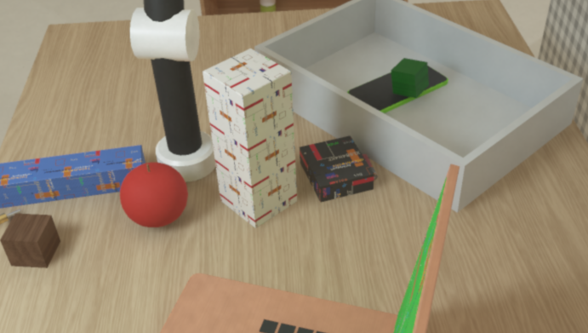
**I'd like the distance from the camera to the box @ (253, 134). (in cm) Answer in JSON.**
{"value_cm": 77.7}

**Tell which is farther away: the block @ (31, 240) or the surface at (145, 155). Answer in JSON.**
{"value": "surface at (145, 155)"}

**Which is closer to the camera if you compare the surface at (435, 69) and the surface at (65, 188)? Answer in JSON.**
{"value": "surface at (65, 188)"}

